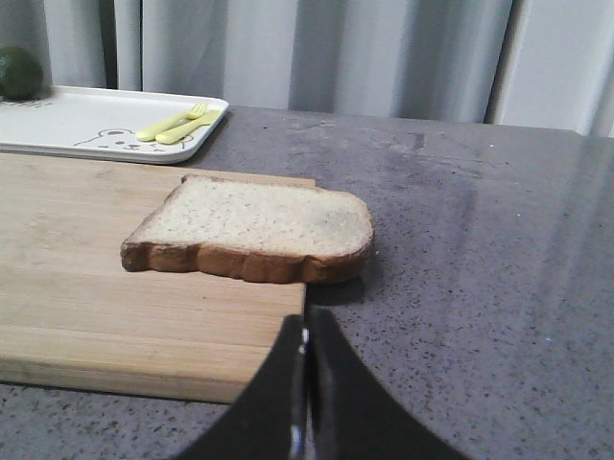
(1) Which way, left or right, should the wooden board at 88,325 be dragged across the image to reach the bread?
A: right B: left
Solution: A
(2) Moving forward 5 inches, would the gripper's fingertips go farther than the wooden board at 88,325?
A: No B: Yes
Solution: B
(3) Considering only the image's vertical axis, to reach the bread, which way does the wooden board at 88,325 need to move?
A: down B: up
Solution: B
